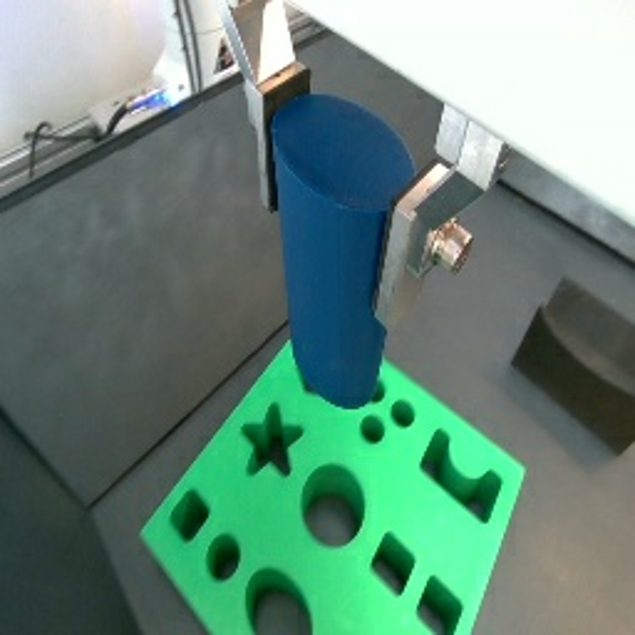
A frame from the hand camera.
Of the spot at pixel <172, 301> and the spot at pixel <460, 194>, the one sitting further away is the spot at pixel <172, 301>.
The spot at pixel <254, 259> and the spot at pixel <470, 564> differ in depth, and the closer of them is the spot at pixel <470, 564>.
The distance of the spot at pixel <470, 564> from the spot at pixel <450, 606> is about 1.1 inches.
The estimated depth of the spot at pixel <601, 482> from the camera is 14.7 inches.
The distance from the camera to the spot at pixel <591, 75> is 2.3 inches.
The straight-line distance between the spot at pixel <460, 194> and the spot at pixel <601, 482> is 15.4 inches.
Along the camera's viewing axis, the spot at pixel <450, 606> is 11.6 inches out.
